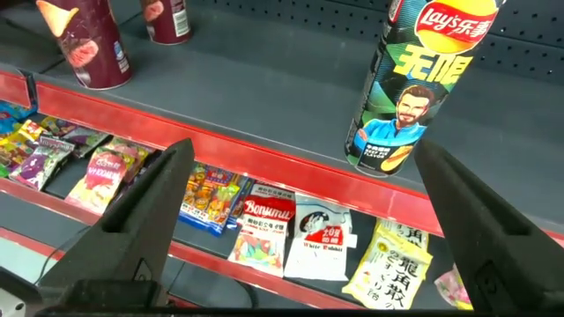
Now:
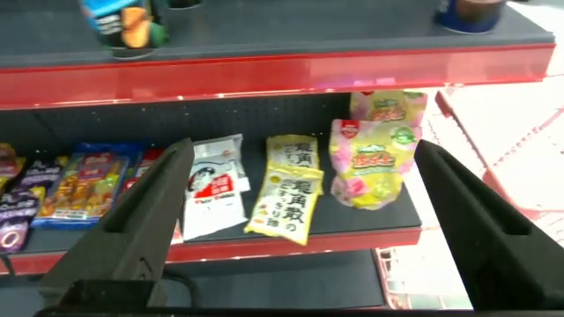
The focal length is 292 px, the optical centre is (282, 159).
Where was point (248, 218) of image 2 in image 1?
[348, 279]
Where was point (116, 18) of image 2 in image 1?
[387, 150]
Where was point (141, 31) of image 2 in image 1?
[397, 161]
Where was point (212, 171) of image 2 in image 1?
[326, 218]
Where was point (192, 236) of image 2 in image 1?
[292, 275]
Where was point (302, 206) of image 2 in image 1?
[405, 288]
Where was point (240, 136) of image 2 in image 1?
hidden
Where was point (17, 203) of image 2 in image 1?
hidden
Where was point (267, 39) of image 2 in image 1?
[507, 195]
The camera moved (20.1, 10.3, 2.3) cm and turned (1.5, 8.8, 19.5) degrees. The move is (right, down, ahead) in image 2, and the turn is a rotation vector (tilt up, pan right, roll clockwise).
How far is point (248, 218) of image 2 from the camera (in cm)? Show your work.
Match in image 1: (348, 279)
Lens distortion: small
With the camera's turn undone = (348, 279) rotated by (-1.5, -8.8, -19.5) degrees = (340, 263)
Parallax in x = 340 − 248 = 92 px
Pixels from centre = 340 − 282 = 58 px
Depth = (focal length × move right − pixels from centre × move ahead) ÷ parallax = (292 × 20.1 − 58 × 2.3) ÷ 92 = (5869.2 − 133.4) ÷ 92 = 5735.8 ÷ 92 = 62.3 cm
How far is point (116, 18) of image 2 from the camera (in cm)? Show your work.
Match in image 1: (387, 150)
Lens distortion: small
With the camera's turn undone = (387, 150) rotated by (-1.5, -8.8, -19.5) degrees = (332, 132)
Parallax in x = 332 − 116 = 216 px
Pixels from centre = 332 − 282 = 50 px
Depth = (focal length × move right − pixels from centre × move ahead) ÷ parallax = (292 × 20.1 − 50 × 2.3) ÷ 216 = (5869.2 − 115) ÷ 216 = 5754.2 ÷ 216 = 26.6 cm
